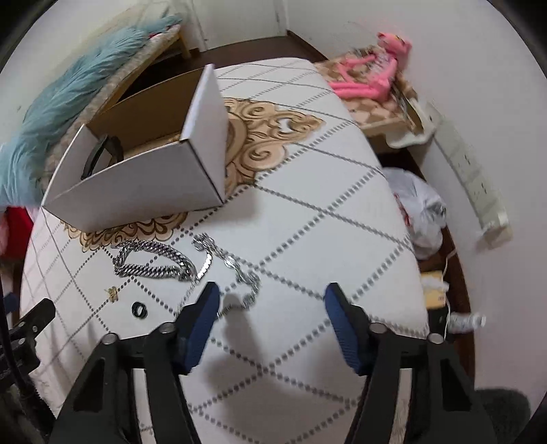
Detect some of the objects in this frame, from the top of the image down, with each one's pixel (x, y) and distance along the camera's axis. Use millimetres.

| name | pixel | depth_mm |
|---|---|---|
| white cardboard box | [172, 133] | 209 |
| white plastic bag | [424, 211] | 425 |
| silver chain bracelet | [185, 270] | 144 |
| black ring | [139, 310] | 135 |

